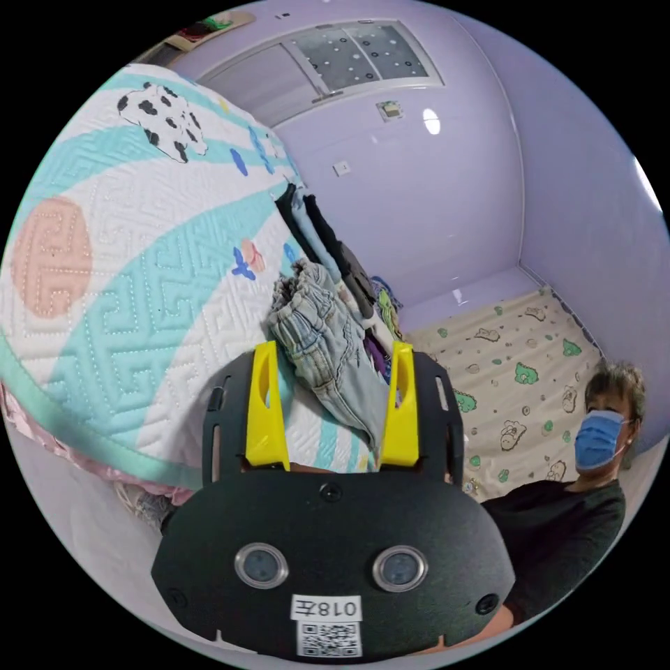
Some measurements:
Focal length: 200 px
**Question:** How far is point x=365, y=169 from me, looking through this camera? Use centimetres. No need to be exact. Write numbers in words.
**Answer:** One hundred thirty-eight centimetres

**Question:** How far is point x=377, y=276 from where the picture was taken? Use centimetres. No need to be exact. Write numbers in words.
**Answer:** Two hundred twenty-five centimetres

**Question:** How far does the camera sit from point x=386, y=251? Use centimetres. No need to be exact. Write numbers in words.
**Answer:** Two hundred three centimetres

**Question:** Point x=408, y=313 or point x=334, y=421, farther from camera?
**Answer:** Point x=408, y=313

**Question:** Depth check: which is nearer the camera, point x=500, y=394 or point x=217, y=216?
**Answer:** Point x=217, y=216

